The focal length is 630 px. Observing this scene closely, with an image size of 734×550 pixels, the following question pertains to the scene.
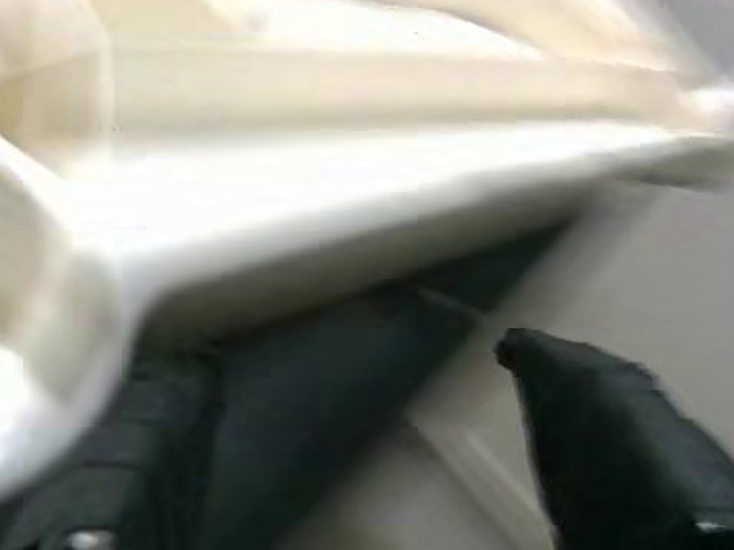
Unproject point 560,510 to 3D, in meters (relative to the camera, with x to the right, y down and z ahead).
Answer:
(0.026, 0.031, 0.083)

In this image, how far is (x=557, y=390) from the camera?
9.0 cm

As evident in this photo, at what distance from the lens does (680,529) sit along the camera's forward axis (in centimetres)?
6.2

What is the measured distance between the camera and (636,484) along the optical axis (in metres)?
0.069

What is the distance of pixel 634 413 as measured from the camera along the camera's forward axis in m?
0.076

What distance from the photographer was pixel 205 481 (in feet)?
0.272

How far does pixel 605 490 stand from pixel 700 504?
0.013m

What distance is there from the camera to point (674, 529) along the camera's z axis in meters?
0.063

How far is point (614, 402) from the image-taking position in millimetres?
79

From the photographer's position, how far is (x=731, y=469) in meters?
0.068

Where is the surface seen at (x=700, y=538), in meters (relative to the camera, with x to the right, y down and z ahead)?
(0.032, 0.025, 0.061)

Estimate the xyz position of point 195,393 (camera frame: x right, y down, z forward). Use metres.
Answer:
(-0.022, 0.015, 0.080)

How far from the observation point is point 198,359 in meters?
0.083
